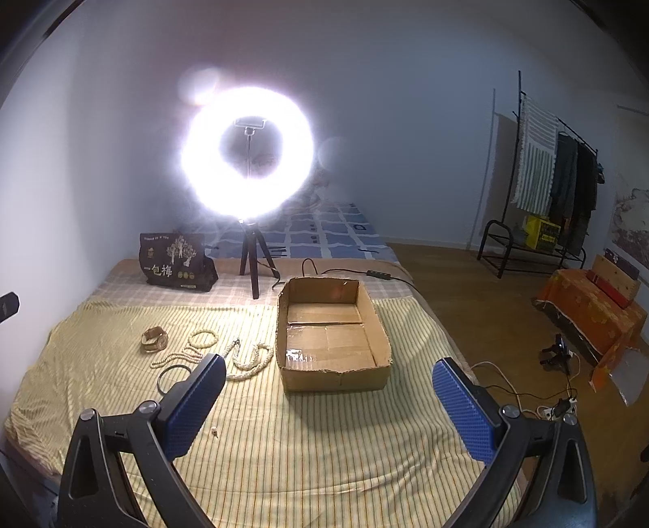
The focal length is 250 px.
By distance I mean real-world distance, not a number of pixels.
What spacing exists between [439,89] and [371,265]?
1.71m

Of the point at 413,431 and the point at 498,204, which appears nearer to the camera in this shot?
the point at 413,431

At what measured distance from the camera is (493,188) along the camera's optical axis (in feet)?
5.79

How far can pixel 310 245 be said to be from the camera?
0.94 meters

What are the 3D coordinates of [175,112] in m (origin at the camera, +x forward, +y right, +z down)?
(0.831, -0.731, -0.821)

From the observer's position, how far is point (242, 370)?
391mm

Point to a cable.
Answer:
(379, 275)

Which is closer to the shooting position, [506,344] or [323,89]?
[506,344]

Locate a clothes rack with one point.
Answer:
(552,195)

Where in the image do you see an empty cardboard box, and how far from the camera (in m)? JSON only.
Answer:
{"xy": [331, 336], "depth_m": 0.477}

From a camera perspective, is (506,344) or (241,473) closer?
(241,473)

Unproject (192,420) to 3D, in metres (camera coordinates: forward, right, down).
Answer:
(0.071, -0.049, 0.050)

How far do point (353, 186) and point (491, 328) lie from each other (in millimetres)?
1339

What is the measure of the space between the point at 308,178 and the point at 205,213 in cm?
59.7

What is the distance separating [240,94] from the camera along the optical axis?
39.0 cm

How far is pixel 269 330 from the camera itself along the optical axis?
0.48m

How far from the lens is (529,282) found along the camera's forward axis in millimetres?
1561

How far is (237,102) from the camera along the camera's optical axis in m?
0.40

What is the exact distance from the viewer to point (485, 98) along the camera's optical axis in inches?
53.30

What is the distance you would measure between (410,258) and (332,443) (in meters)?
1.66

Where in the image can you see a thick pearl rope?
[255,362]
